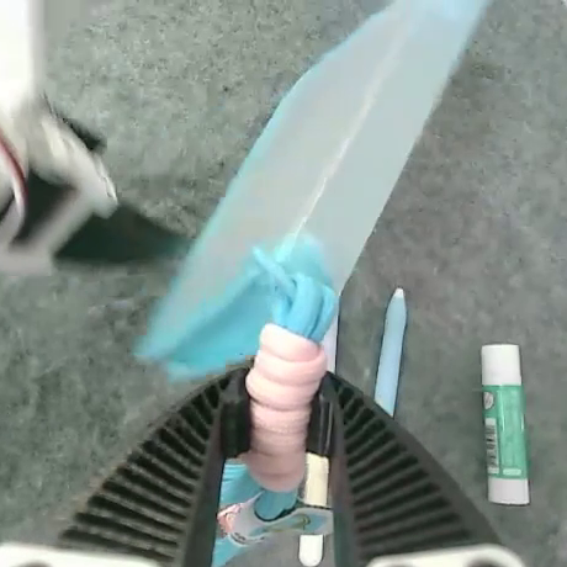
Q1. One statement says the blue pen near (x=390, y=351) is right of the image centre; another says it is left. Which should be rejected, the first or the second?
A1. The second

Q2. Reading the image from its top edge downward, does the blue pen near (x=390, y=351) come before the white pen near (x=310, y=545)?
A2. Yes

